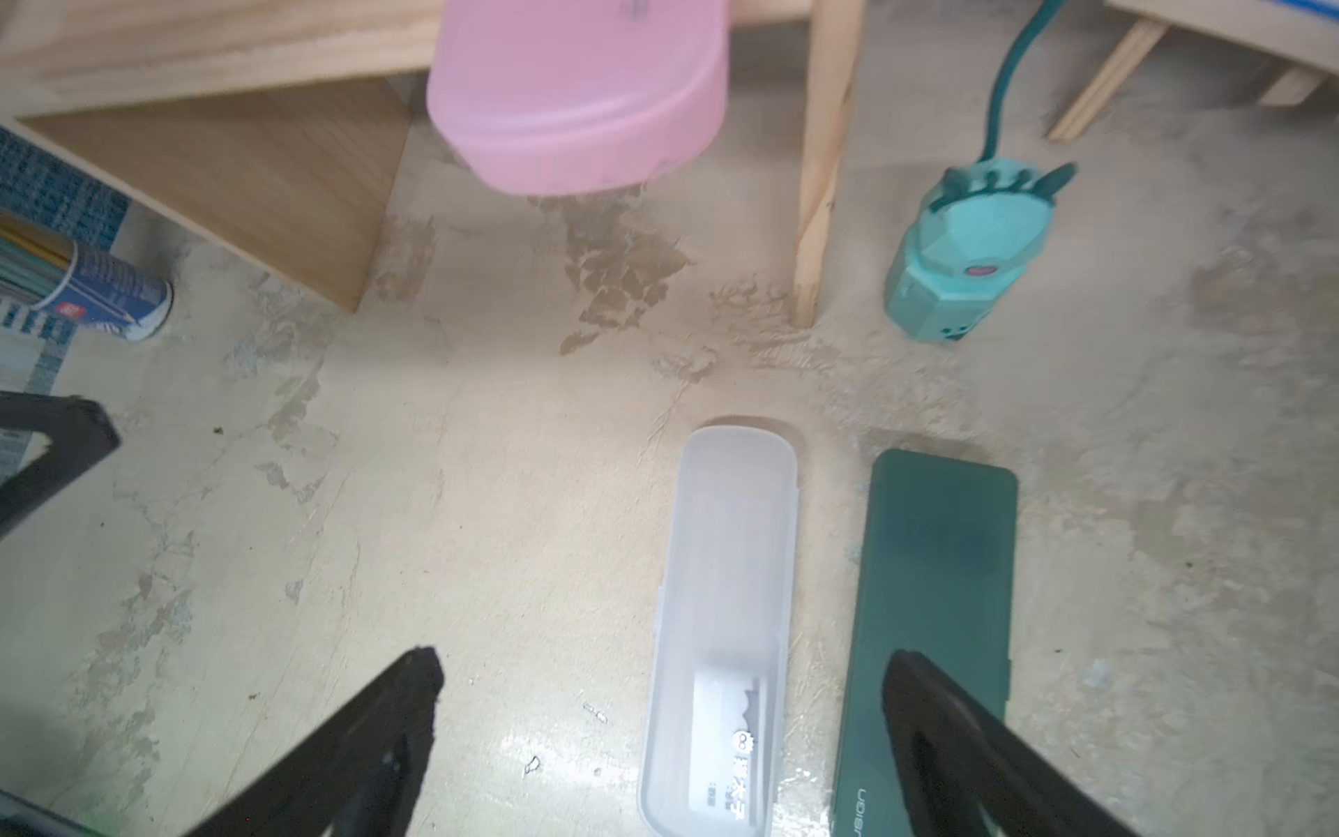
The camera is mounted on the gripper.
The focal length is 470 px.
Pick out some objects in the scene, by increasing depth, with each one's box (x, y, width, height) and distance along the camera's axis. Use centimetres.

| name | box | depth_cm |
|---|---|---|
| pink plastic container | [428, 0, 301, 195] | 10.7 |
| teal animal figurine | [885, 0, 192, 342] | 22.1 |
| dark green box | [833, 450, 185, 387] | 25.2 |
| white card | [688, 668, 76, 156] | 26.7 |
| clear plastic tray | [638, 426, 161, 411] | 27.6 |

